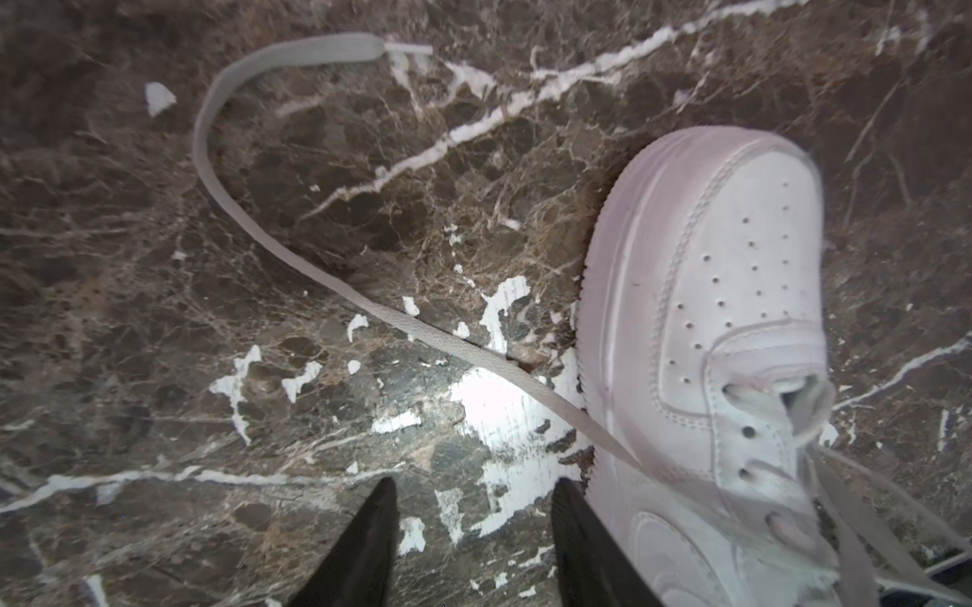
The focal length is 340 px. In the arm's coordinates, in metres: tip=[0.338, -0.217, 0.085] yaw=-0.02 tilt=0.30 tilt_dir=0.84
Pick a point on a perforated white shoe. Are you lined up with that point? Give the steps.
Perforated white shoe: pixel (703, 348)
Spot straight below the gripper: (438, 375)
Error right in the image ~ 0.084 m
Error up in the image ~ 0.030 m
Image right, in the arm's axes = (cos(yaw), sin(yaw)) = (cos(-0.02), sin(-0.02)) = (1.000, -0.020)
Image up, in the arm's axes = (-sin(yaw), cos(yaw)) = (0.020, 1.000)
Move = error right * image right + error up * image up = 0.084 * (1.000, -0.020) + 0.030 * (0.020, 1.000) = (0.085, 0.028) m
Goal = tip + move = (0.338, -0.217) + (0.085, 0.028) = (0.423, -0.189) m
Distance to move = sqrt(0.085**2 + 0.028**2) = 0.089 m
Lined up (within 0.02 m)? 0.089 >= 0.02, so no
